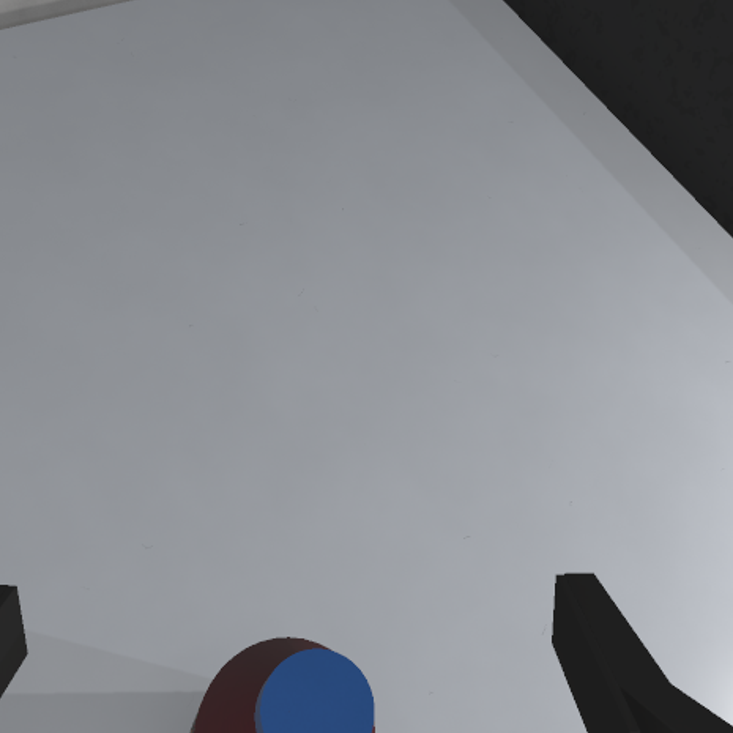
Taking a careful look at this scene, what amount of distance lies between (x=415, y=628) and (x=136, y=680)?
0.454 feet

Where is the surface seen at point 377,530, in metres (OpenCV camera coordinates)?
(0.006, 0.088, 0.426)

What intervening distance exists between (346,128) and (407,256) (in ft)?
0.380

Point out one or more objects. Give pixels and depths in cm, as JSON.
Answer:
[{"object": "bottle", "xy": [292, 727], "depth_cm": 20.0}]

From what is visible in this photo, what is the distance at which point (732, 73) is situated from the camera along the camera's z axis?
0.579 m

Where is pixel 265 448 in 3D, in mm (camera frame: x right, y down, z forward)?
(-55, 45, 435)

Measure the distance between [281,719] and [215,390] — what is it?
0.867 ft

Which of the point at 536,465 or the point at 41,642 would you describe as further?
the point at 536,465

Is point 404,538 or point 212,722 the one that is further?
point 404,538

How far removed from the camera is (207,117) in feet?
1.791

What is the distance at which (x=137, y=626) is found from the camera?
37.5cm

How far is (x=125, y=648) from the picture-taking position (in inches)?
14.51

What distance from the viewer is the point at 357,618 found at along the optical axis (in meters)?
0.400

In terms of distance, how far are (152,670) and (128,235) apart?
25.5 cm

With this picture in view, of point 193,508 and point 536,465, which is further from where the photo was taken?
point 536,465

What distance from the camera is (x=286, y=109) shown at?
1.860ft

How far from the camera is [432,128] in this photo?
592mm

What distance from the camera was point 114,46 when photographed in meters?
0.559
